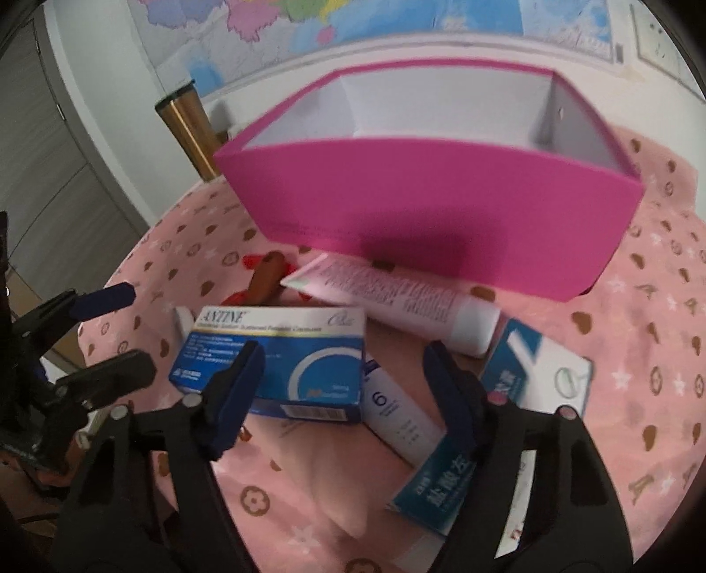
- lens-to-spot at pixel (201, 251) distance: 30.6 centimetres
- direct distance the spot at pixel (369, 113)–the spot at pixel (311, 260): 25.3 centimetres
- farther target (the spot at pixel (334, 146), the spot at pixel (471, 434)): the spot at pixel (334, 146)
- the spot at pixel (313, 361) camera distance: 13.2 centimetres
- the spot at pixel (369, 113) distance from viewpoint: 34.4 centimetres
